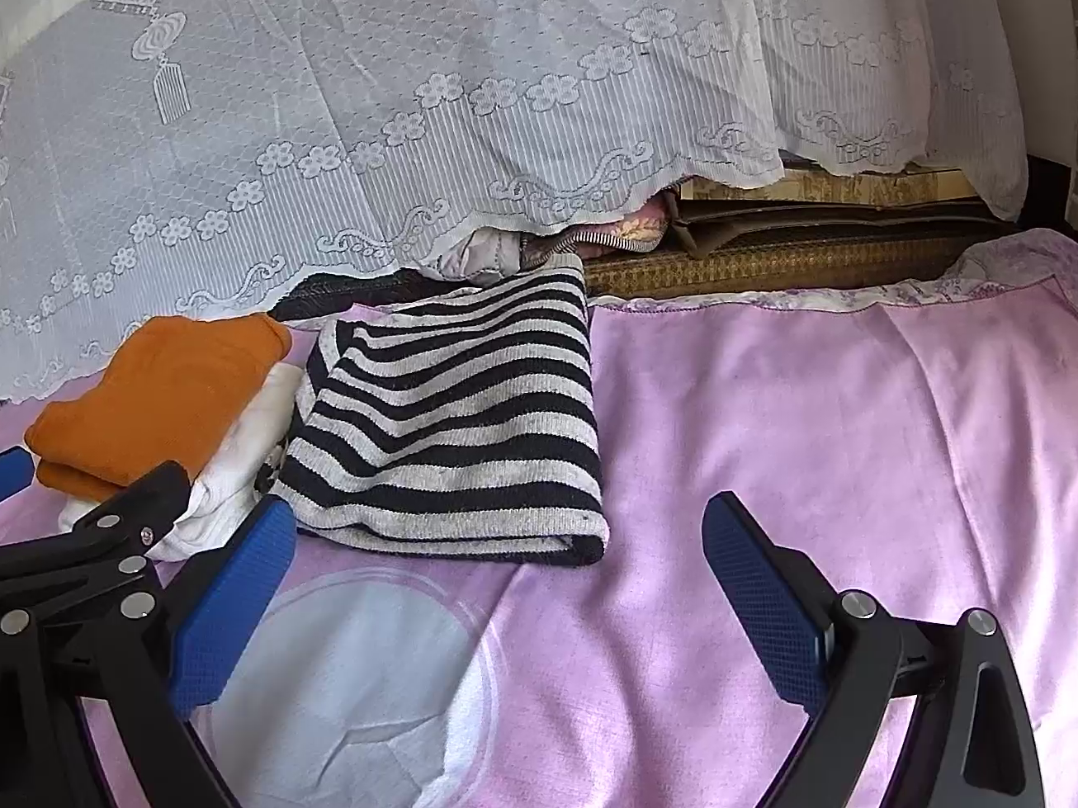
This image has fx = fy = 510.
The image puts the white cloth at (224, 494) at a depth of 300 mm.
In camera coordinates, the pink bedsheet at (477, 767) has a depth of 152 mm.
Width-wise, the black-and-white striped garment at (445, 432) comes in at 176 mm.
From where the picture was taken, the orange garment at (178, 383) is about 329 mm away.
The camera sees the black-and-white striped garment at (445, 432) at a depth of 292 mm.
